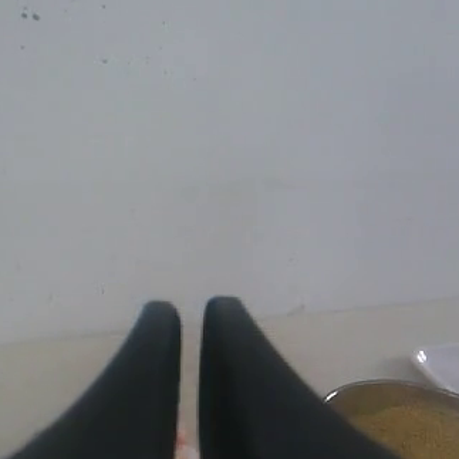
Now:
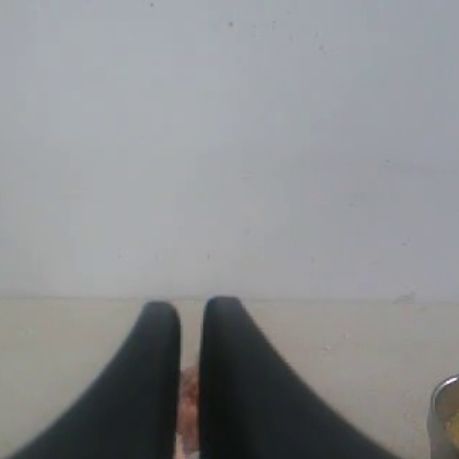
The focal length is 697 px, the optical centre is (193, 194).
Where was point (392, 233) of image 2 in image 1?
[279, 251]
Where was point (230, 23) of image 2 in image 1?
[104, 61]
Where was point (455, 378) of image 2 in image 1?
[337, 391]
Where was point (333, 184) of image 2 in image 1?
[218, 208]
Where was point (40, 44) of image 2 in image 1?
out of view
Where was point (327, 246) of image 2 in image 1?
[218, 269]
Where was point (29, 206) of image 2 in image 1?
out of view
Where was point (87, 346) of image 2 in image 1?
out of view
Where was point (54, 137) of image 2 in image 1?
out of view
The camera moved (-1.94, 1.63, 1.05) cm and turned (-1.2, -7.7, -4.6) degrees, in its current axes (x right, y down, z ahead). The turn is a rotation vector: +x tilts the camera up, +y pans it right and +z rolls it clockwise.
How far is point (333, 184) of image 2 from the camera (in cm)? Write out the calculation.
Same point in image 1: (218, 208)
Lens distortion: small
With the camera's turn undone = (218, 208) rotated by (1.2, 7.7, 4.6) degrees = (312, 199)
Shift in x = 312 - 333 = -21 px
Pixels from centre = 312 - 193 = 119 px
Depth = (focal length * move right - pixels from centre * move ahead) / shift = (697 * (-1.94) - 119 * 1.05) / (-21) = (-1352.18 - 124.95) / (-21) = -1477.13 / (-21) = 70.3 cm
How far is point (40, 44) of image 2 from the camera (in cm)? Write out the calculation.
Same point in image 1: out of view, so can't triangulate
Depth by eye ≈ 62.3 cm
